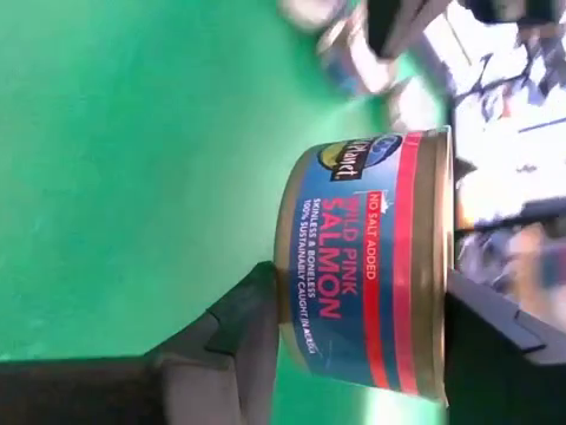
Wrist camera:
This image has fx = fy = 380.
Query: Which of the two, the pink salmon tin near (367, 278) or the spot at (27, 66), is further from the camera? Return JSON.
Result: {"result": "spot at (27, 66)"}
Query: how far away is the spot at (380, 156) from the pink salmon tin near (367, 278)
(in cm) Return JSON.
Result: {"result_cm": 3.2}
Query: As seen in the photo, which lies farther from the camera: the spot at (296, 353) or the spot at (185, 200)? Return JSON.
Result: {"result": "spot at (185, 200)"}
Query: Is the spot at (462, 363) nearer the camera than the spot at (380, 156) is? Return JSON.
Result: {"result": true}
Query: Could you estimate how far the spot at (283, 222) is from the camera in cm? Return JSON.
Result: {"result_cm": 10.2}
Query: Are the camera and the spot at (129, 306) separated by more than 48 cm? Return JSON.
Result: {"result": false}
